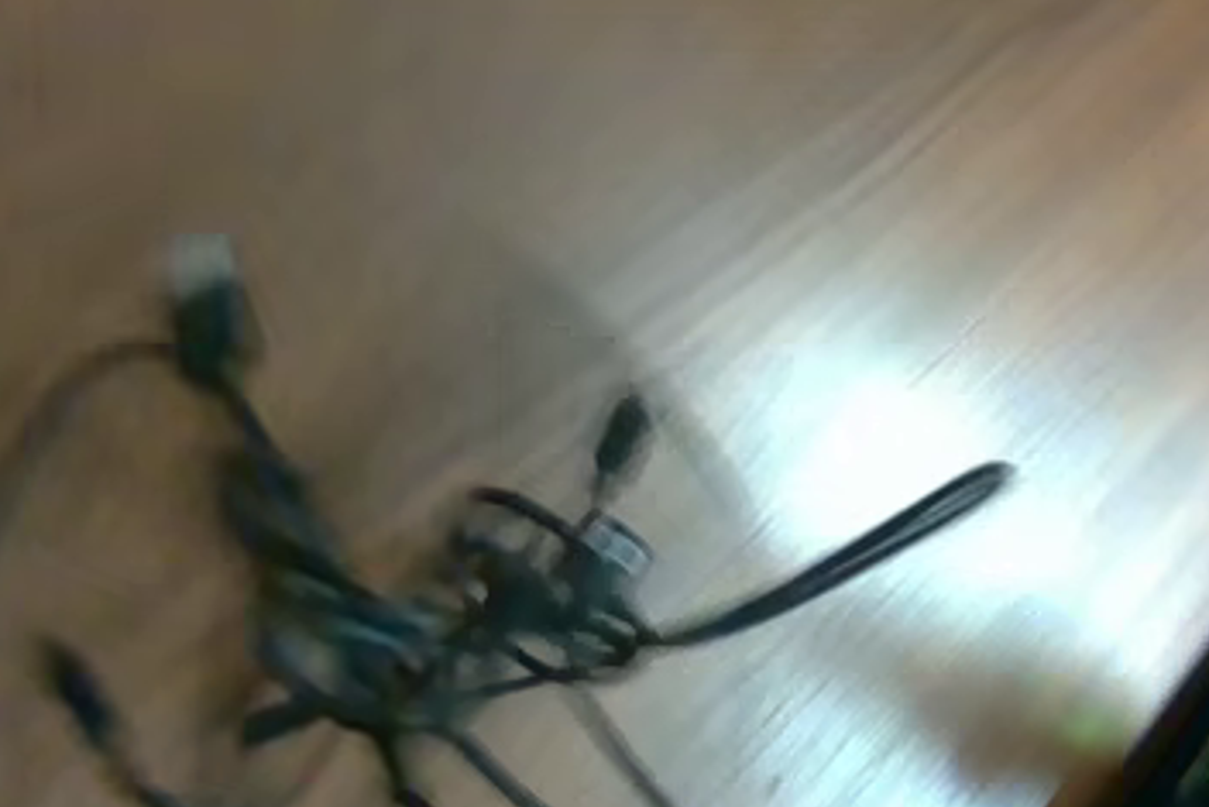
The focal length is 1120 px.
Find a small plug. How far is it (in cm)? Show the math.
Position in the image: (214, 314)
Opposite edges: (205, 233), (222, 390)
Size in pixels = √((222 − 205)² + (390 − 233)²) = 158 px
Physical size ≈ 4.0 cm
Distance = focal length × physical size ÷ size in pixels = 1120 × 4.0 ÷ 158 = 28.4 cm
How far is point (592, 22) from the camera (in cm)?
33.8
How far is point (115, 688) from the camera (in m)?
0.28
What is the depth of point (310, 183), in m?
0.30
